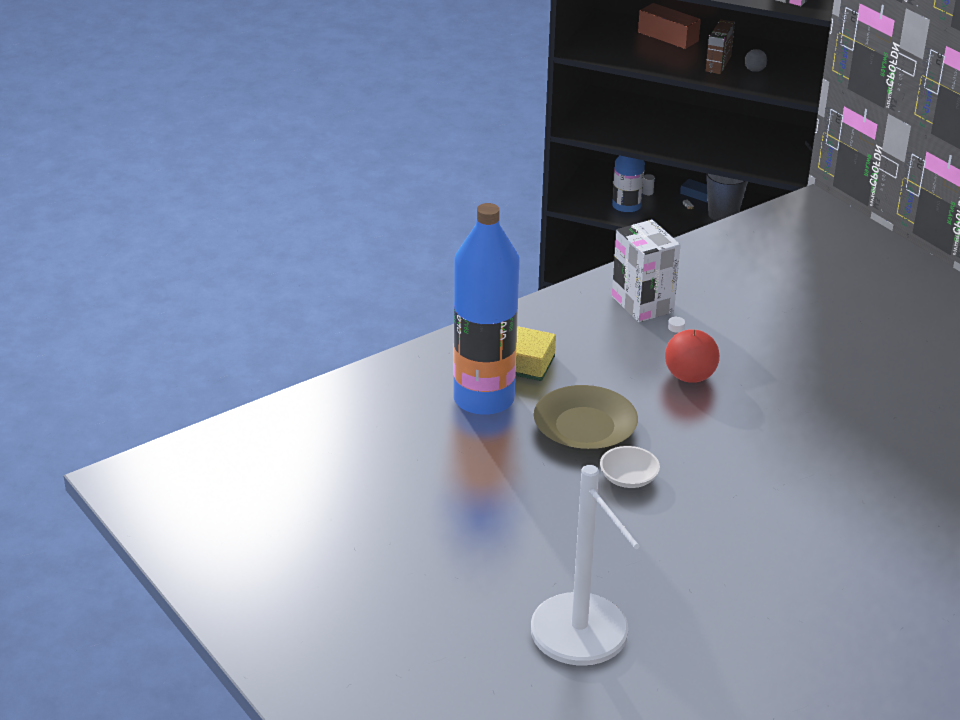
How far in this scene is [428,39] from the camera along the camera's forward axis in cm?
515.5

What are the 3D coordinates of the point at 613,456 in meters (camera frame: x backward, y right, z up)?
(-2.436, 0.181, -0.131)

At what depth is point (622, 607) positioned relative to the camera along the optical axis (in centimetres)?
221.6

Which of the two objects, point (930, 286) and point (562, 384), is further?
point (930, 286)

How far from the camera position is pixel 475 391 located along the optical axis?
2.51 metres

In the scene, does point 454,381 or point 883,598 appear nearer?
point 883,598

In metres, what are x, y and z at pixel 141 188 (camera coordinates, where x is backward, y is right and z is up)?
(-4.446, -0.840, 0.425)

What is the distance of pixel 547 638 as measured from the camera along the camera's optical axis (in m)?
2.15

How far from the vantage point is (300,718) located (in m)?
2.06

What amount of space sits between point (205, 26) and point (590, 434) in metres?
3.06

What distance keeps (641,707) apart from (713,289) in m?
0.90

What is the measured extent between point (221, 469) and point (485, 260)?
455mm

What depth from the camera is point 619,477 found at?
2.41 meters

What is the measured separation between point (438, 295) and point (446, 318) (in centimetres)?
9.4

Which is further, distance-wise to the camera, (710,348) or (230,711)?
(230,711)

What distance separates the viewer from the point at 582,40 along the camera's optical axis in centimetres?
355.4

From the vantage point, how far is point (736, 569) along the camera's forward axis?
7.466 ft
